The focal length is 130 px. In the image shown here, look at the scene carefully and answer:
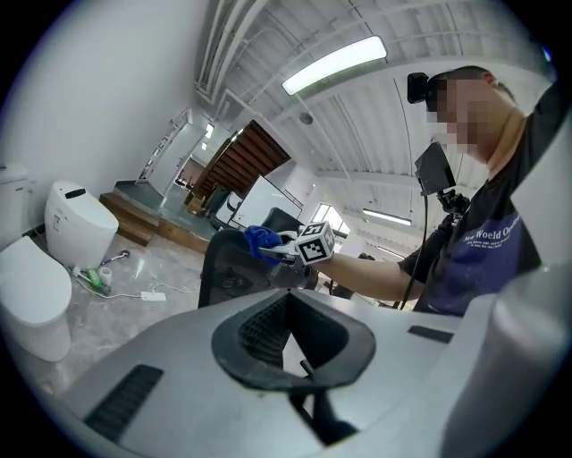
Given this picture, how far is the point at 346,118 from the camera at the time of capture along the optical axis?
1555 mm

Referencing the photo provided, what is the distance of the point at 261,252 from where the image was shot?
1.203 ft

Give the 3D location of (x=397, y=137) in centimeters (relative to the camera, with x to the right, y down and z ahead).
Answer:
(146.0, -117.6, 133.5)

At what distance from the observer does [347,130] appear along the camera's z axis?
5.719 feet

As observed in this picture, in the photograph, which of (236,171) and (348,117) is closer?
(348,117)

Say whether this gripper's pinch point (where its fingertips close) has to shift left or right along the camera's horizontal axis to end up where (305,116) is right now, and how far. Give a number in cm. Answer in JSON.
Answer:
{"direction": "right", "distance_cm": 21.9}

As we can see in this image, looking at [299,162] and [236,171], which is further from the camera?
[236,171]

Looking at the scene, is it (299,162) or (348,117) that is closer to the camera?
(348,117)

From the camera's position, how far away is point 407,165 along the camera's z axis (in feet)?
5.236

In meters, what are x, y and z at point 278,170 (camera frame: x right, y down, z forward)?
(-0.258, -1.449, 3.447)

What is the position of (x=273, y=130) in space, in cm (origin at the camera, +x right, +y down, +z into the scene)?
(-27.1, -181.3, 228.0)

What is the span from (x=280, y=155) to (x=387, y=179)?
2452 mm

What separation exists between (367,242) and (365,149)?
12.373 feet

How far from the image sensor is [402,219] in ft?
8.004

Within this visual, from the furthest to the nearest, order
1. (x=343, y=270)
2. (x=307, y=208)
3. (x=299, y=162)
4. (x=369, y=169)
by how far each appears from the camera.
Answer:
1. (x=307, y=208)
2. (x=299, y=162)
3. (x=369, y=169)
4. (x=343, y=270)

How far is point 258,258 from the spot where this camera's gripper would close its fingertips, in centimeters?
29.1

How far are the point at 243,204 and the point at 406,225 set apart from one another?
155.57 inches

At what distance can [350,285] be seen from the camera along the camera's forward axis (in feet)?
1.108

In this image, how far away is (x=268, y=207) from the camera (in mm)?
2405

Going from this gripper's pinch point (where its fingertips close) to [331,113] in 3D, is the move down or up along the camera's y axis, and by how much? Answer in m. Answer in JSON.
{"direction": "up", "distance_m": 1.685}

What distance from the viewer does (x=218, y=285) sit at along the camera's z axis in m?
0.389

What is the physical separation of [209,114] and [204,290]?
4087 mm

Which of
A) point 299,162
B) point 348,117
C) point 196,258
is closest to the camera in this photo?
point 348,117

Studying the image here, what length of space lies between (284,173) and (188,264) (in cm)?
274.3

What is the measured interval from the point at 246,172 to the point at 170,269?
10.229 ft

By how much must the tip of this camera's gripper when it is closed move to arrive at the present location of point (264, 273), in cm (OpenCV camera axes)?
(-9.6, 13.0, 38.6)

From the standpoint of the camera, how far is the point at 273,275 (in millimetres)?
518
